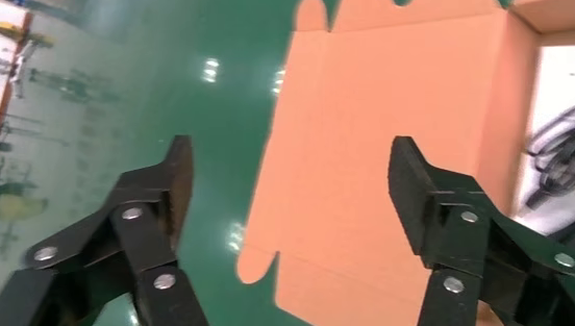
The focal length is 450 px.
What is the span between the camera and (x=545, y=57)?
0.337 metres

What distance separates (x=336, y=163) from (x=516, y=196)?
5.70 inches

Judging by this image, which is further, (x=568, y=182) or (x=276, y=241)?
(x=276, y=241)

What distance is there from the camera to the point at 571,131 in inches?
12.48

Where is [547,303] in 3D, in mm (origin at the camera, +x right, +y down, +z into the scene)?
(57, 31, 103)

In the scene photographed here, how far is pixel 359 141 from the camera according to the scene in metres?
0.398

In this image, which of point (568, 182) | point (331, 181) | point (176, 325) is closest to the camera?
point (176, 325)

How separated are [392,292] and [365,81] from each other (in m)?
0.179

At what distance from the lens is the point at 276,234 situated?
452 millimetres

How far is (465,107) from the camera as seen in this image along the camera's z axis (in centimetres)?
33.2

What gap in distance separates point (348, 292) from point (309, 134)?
15.1cm

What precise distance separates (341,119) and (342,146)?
0.026 meters

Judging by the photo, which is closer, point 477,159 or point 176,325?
point 176,325

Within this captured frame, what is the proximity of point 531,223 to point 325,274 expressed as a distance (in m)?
0.165

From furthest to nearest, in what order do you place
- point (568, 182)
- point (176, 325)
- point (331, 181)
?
point (331, 181) → point (568, 182) → point (176, 325)

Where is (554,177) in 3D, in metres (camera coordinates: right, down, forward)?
(0.184, 0.010, 0.321)

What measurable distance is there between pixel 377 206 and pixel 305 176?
8.9 cm

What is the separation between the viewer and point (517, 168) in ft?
1.127

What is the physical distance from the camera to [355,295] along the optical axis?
1.217 feet

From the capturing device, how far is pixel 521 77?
0.335 m

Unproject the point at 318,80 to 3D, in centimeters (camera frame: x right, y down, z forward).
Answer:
(3.0, -8.3, 45.2)

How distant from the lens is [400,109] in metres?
0.372
